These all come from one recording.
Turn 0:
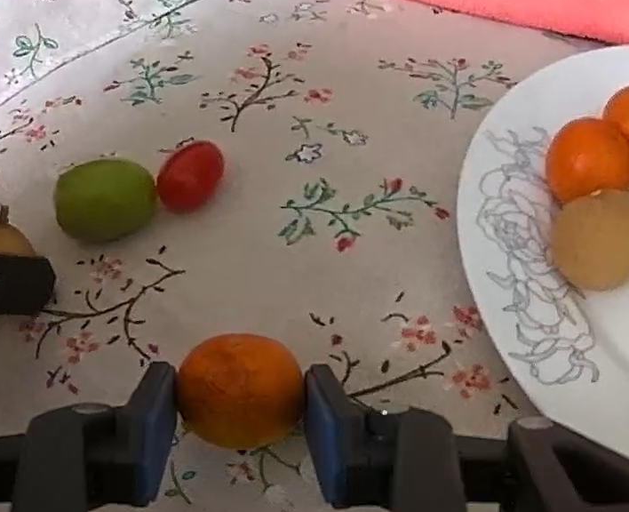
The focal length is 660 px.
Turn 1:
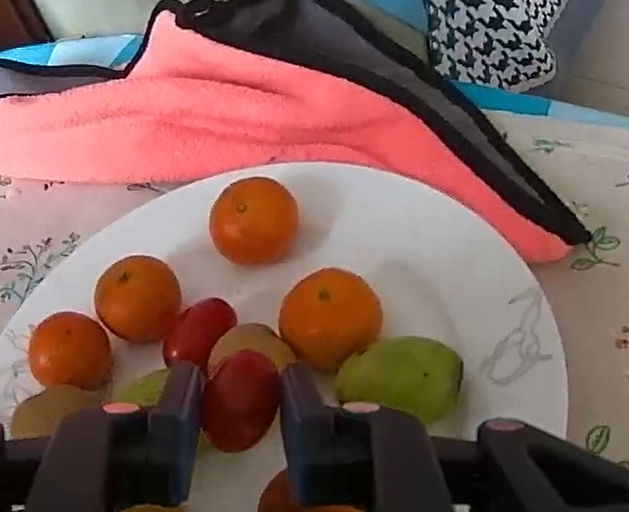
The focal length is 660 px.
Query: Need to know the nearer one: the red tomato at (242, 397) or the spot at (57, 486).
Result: spot at (57, 486)
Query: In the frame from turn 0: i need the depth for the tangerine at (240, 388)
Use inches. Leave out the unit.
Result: 5.2
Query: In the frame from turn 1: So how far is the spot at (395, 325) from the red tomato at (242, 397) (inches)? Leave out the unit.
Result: 3.8
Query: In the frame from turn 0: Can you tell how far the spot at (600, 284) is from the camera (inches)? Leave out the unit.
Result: 7.0
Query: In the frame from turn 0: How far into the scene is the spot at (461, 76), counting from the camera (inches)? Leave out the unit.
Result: 10.6
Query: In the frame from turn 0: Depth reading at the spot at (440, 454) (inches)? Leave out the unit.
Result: 3.3
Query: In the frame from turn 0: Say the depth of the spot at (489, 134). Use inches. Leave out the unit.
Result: 8.7
